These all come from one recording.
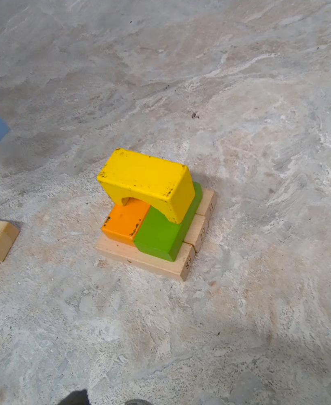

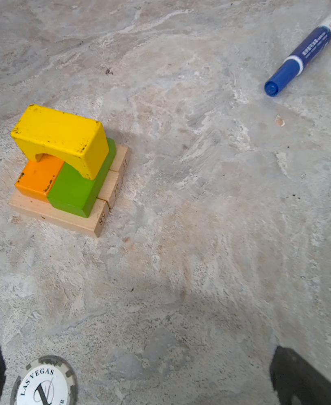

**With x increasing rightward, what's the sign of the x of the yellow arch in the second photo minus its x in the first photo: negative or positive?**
Negative

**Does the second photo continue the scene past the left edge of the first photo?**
No

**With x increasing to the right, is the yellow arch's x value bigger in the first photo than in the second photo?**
Yes

